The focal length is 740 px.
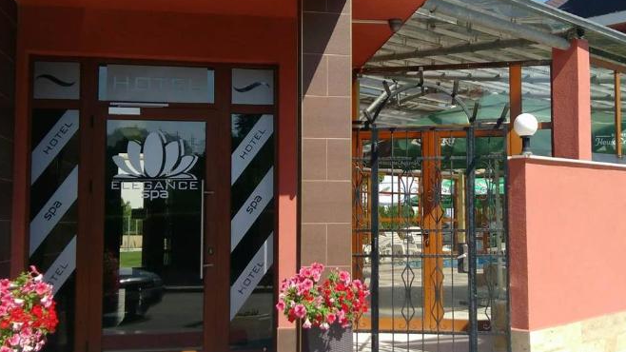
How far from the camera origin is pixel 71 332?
6.54 m

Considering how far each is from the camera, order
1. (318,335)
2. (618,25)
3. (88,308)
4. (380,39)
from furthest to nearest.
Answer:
(618,25) → (380,39) → (88,308) → (318,335)

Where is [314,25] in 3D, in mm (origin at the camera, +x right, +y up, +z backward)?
(12, 1179, -5797)

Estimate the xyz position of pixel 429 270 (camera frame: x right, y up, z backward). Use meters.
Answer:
(1.35, -1.09, -8.57)

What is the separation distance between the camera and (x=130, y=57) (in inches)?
262

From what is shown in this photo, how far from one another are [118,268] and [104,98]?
1499 mm

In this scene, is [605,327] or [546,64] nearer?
[605,327]

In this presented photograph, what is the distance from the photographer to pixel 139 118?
6.71m

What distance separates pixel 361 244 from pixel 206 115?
2230 millimetres

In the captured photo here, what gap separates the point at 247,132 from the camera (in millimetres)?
6870

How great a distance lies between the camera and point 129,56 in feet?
21.7

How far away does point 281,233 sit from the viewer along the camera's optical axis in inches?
266

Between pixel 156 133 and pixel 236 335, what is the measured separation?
1938 mm

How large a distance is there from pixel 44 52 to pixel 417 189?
3.66 m

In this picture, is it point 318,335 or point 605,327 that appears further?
point 605,327

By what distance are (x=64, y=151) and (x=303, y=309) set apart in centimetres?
268

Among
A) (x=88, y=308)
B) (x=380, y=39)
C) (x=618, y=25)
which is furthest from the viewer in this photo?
(x=618, y=25)

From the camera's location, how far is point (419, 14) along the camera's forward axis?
7593mm

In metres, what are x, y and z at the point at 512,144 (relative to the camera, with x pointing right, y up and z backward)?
(2.53, 0.40, -9.30)

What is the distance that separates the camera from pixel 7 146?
6.07 meters

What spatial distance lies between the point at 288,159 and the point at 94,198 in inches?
67.6

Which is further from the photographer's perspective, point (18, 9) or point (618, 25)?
point (618, 25)

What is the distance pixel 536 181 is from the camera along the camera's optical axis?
673 centimetres
